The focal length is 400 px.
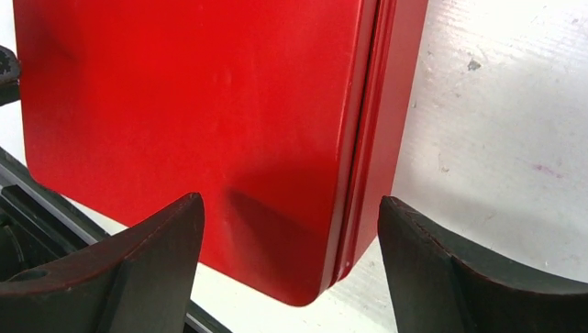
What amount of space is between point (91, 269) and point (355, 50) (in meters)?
0.091

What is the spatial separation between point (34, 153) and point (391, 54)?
20.0 cm

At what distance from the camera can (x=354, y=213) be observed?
147 mm

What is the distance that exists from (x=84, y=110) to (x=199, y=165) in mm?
74

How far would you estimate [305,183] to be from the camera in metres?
0.138

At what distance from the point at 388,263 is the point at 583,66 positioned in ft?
0.378

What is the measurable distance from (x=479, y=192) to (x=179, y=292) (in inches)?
5.55

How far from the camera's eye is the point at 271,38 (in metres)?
0.132

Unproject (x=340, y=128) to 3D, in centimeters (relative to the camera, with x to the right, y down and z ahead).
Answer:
(1.5, -1.2, 12.8)

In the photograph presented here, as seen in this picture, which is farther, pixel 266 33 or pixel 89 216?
pixel 89 216

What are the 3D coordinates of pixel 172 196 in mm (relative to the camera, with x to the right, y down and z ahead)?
(-52, 13, 173)

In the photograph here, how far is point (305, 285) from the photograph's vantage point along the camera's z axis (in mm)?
148

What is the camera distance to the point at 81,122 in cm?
19.4

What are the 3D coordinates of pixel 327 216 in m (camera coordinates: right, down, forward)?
(0.011, 0.017, 0.137)

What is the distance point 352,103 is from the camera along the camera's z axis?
0.419ft

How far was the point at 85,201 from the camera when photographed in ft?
0.683

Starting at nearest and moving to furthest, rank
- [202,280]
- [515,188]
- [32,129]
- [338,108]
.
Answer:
[338,108] → [515,188] → [32,129] → [202,280]

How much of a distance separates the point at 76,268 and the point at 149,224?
1.21 inches

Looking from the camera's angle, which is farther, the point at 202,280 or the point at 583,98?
the point at 202,280

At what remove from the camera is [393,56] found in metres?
0.141

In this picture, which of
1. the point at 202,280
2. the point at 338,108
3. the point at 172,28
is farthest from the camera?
the point at 202,280

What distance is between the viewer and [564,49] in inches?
6.24
